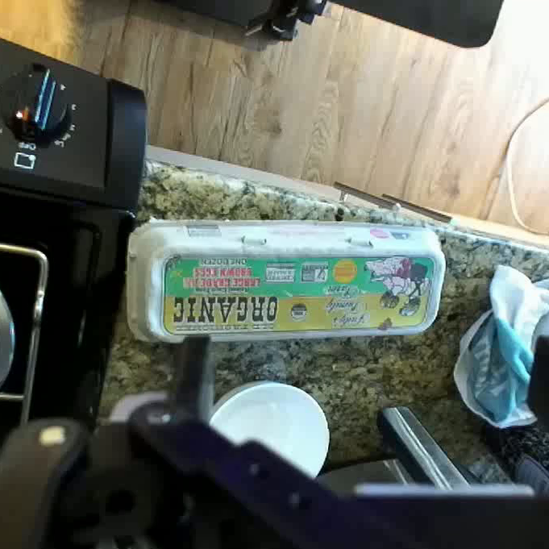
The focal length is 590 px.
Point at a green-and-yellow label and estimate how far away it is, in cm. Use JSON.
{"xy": [230, 295], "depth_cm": 49.7}
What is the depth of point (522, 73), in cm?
154.1
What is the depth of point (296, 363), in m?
0.613
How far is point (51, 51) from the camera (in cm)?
121.5
